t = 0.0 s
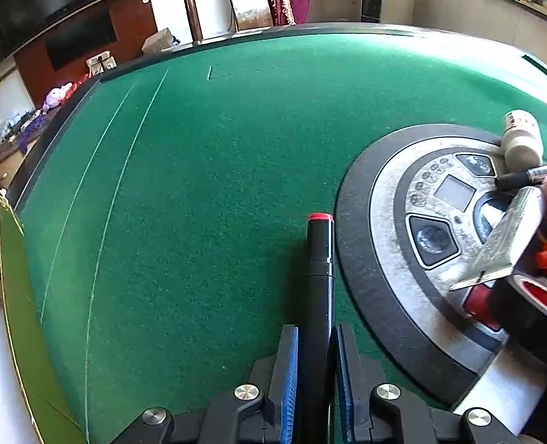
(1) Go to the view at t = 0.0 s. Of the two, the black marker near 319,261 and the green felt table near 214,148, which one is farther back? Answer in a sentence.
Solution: Measured from the camera, the farther of the black marker near 319,261 and the green felt table near 214,148 is the green felt table.
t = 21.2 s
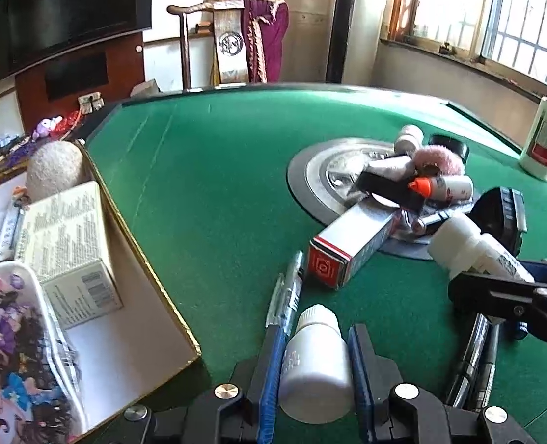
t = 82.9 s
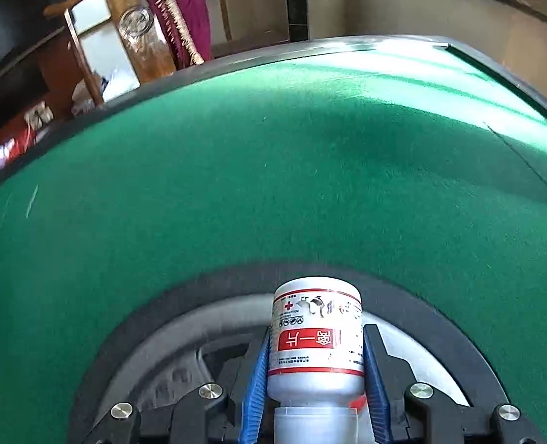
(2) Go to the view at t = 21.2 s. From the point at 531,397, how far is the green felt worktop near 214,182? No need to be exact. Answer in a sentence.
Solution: The green felt worktop near 214,182 lies at a distance from the point at 531,397 of about 32 cm.
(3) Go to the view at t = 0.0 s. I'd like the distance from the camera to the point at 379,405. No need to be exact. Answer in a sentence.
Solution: Seen from the camera, the point at 379,405 lies at a depth of 7 cm.
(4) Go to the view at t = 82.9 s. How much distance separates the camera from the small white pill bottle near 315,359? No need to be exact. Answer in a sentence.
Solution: The camera depth at the small white pill bottle near 315,359 is 9 cm.
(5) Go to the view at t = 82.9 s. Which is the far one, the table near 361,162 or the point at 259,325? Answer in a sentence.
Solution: Of the table near 361,162 and the point at 259,325, the more distant from the viewpoint is the table near 361,162.
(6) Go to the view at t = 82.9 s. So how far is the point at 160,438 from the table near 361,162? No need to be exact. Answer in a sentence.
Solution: The point at 160,438 and the table near 361,162 are 20 cm apart.
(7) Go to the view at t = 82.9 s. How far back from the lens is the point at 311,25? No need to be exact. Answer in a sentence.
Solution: The point at 311,25 sits 136 cm from the camera.
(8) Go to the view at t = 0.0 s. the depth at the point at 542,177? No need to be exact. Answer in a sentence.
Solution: Measured from the camera, the point at 542,177 is 14 cm away.
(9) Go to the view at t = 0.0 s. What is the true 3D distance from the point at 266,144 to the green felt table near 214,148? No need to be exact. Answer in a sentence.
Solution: The 3D distance between the point at 266,144 and the green felt table near 214,148 comes to 4 cm.
